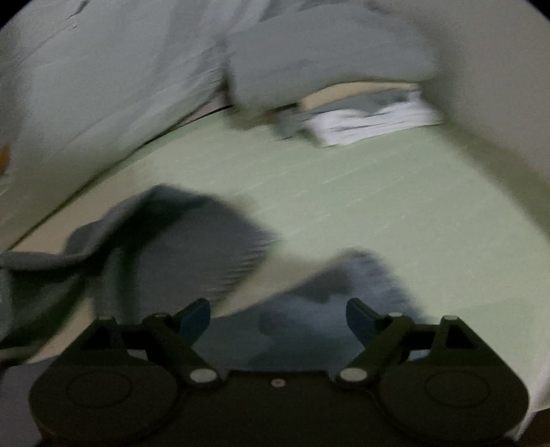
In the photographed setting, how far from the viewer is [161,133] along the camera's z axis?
18.12 inches

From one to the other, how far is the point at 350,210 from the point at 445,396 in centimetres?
22.4

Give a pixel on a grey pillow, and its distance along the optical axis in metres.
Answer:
(327, 62), 0.275 metres

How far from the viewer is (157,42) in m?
0.295

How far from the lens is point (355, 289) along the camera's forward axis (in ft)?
0.613

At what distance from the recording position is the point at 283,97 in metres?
0.307

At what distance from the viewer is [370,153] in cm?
31.6

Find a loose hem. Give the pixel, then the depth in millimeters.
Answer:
(358, 279), 192 millimeters

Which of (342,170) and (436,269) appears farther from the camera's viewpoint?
(342,170)

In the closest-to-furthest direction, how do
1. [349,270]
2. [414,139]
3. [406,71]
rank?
[349,270] → [406,71] → [414,139]

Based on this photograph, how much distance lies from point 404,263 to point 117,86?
18.86 inches

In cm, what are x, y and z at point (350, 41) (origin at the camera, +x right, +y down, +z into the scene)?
(9.8, -27.7, 27.2)

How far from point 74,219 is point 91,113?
0.186 metres

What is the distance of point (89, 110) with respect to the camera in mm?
300

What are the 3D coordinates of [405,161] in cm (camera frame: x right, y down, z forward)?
(16.3, -10.0, 29.7)

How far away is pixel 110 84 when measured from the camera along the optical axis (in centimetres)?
29.5

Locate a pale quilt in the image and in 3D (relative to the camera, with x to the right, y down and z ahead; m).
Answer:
(103, 86), at (-0.290, -0.248, 0.289)

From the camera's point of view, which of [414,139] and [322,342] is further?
[414,139]

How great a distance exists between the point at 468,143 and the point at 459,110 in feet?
0.266

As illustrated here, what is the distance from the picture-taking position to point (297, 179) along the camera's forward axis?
0.297 m
